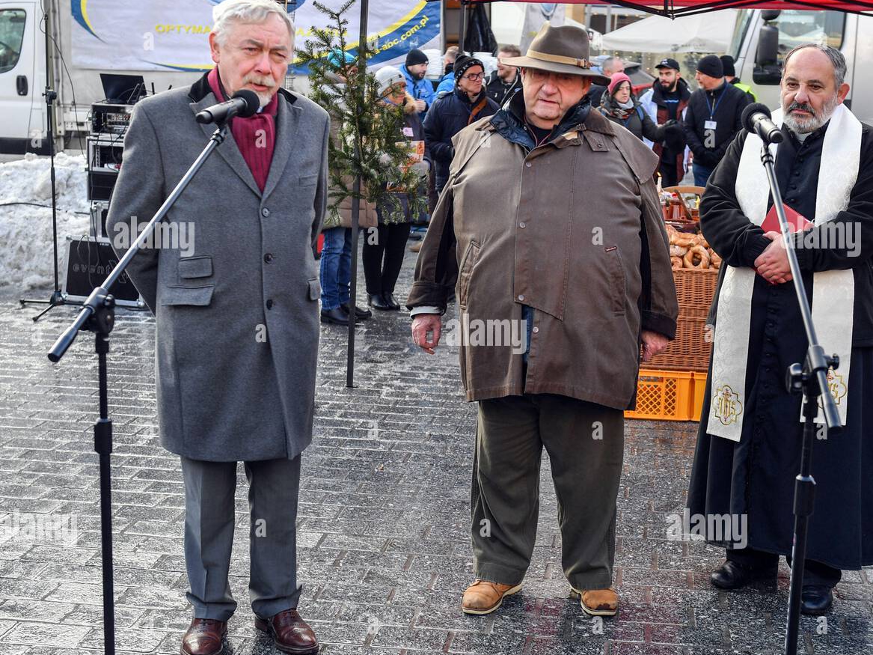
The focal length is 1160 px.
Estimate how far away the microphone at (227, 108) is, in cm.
351.0
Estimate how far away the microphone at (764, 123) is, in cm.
366.2
